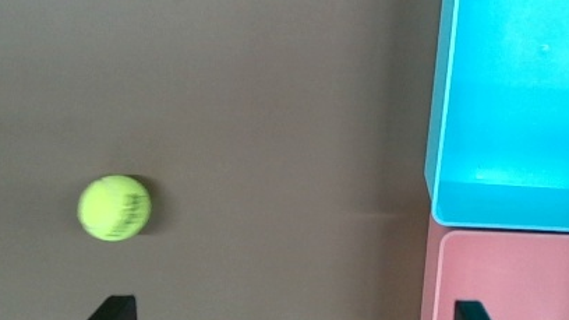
1. Suppose a sheet of paper hides the photo's left half. Would most of the tennis ball be hidden?
A: no
B: yes
B
2. If you covered the right half of this photo with your hand, would most of the tennis ball still be visible?
A: yes
B: no
A
